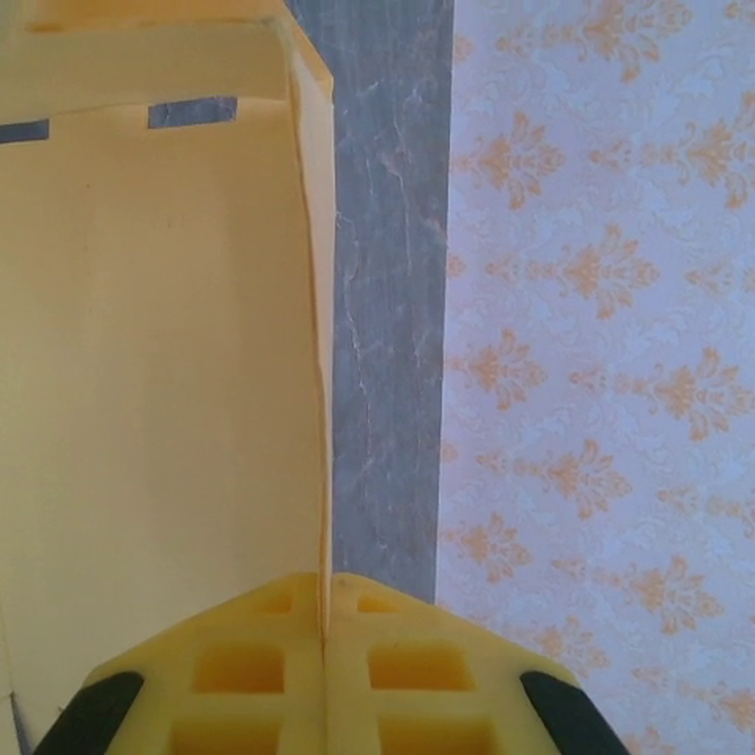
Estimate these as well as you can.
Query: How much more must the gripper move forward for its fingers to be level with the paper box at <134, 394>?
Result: 7.2 centimetres.
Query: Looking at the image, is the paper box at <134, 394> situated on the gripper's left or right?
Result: Left.
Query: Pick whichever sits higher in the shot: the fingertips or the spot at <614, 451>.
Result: The spot at <614, 451>.
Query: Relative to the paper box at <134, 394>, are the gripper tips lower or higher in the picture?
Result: Lower.
